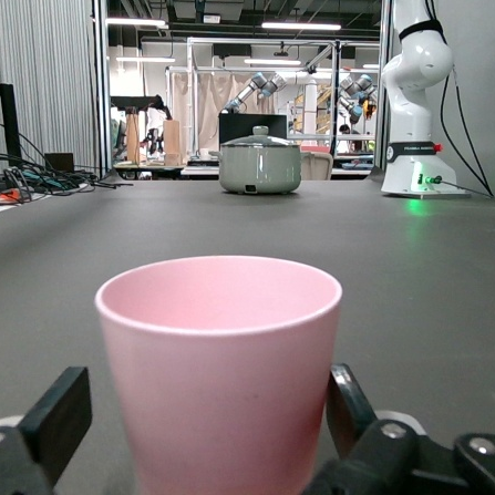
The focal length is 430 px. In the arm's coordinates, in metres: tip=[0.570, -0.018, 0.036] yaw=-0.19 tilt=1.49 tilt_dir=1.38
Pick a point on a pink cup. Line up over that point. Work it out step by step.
Pink cup: at (218, 342)
Going straight down, the gripper lands at: (213, 468)
Error right in the picture ~ 0.006 m
Error up in the picture ~ -0.054 m (as if seen from straight overhead; perspective puts the point's pixel above the landing spot)
Picture right, in the arm's axes = (cos(yaw), sin(yaw)) = (cos(-0.19), sin(-0.19)) = (0.982, -0.189)
Picture up, in the arm's axes = (-sin(yaw), cos(yaw)) = (0.189, 0.982)
Move = error right * picture right + error up * picture up = 0.006 * (0.982, -0.189) + (-0.054) * (0.189, 0.982) = (-0.004, -0.054) m
New position = tip + move = (0.570, -0.018) + (-0.004, -0.054) = (0.566, -0.072) m
Length of the move = sqrt((-0.004)**2 + (-0.054)**2) = 0.054 m
Already lined up (within 0.02 m)? 0.054 >= 0.02, so no
